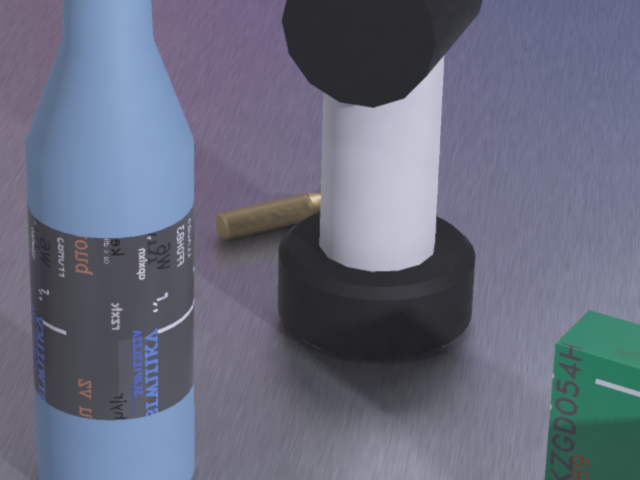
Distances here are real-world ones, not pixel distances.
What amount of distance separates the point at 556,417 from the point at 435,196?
0.501 feet

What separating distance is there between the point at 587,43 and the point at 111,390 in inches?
20.02

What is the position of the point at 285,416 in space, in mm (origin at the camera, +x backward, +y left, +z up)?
(-961, 14, -70)

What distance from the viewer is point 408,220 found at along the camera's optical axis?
98.9 centimetres

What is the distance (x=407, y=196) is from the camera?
38.73 inches

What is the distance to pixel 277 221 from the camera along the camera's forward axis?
1.097 m

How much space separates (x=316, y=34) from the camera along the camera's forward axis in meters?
0.945

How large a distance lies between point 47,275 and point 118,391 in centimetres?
5.0

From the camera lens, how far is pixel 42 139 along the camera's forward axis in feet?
2.768

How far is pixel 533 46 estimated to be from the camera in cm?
129.9

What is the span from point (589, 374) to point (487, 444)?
9.7 centimetres

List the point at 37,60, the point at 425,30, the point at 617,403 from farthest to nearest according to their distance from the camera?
the point at 37,60, the point at 425,30, the point at 617,403

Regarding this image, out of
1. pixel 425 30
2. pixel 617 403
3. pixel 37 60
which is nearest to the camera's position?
pixel 617 403

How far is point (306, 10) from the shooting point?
942mm

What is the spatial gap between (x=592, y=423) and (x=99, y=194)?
0.195 m

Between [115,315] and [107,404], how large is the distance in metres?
0.037

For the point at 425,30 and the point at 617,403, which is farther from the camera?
the point at 425,30

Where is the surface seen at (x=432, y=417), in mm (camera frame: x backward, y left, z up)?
(-963, -45, -71)

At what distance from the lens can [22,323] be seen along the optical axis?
1.022m

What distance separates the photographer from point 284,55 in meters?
1.280

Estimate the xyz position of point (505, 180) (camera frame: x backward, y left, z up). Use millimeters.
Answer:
(-1154, -89, 28)

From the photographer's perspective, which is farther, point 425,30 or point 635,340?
point 425,30
